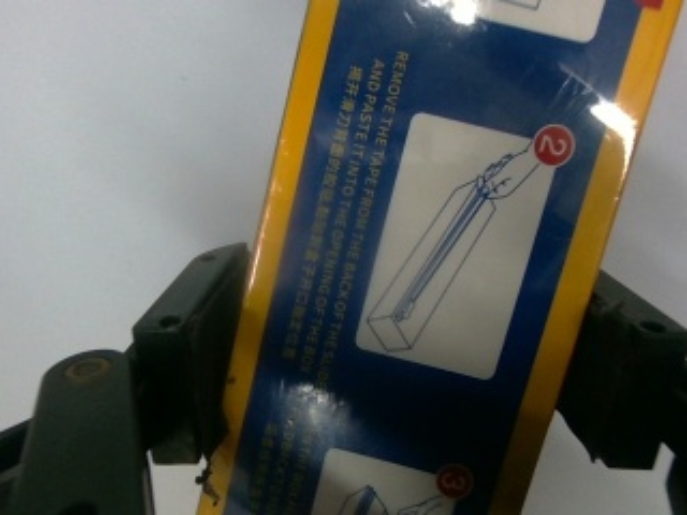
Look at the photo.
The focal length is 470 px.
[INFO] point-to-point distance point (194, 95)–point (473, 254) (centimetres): 8.8
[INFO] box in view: Yes
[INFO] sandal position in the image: Sandal not found
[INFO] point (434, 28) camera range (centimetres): 7.0
